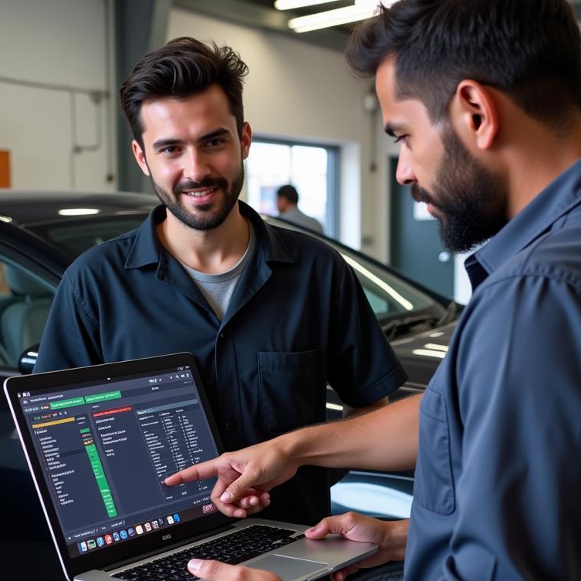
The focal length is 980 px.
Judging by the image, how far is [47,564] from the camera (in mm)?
2436

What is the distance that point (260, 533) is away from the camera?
1.51m

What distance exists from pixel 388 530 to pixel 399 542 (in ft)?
0.08

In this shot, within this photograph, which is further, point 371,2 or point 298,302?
point 371,2

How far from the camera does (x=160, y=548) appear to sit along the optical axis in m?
1.46

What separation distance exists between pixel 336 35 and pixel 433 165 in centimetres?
1255

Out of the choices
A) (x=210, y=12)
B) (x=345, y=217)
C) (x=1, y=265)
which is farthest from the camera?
(x=345, y=217)

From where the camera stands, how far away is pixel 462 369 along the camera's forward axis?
0.92 metres

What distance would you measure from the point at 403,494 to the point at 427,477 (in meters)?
1.25

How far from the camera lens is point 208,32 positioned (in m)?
11.0

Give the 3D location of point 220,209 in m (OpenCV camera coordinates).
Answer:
(-0.12, -0.14, 1.67)

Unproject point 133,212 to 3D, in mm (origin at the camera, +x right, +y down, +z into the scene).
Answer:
(-467, -231, 2916)

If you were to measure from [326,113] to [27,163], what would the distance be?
16.8 ft

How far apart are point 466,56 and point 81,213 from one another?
1.99 metres

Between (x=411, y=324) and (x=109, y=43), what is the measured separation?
7.49 m

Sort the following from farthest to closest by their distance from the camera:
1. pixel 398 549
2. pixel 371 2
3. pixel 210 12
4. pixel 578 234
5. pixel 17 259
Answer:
1. pixel 210 12
2. pixel 371 2
3. pixel 17 259
4. pixel 398 549
5. pixel 578 234

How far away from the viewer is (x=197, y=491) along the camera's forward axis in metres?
1.54

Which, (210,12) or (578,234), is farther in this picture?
(210,12)

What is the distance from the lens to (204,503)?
1.54 metres

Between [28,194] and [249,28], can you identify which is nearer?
[28,194]

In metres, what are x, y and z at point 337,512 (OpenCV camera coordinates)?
(0.11, 0.53, 2.31)

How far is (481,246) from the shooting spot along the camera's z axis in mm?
1104

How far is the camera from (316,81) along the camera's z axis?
12837mm
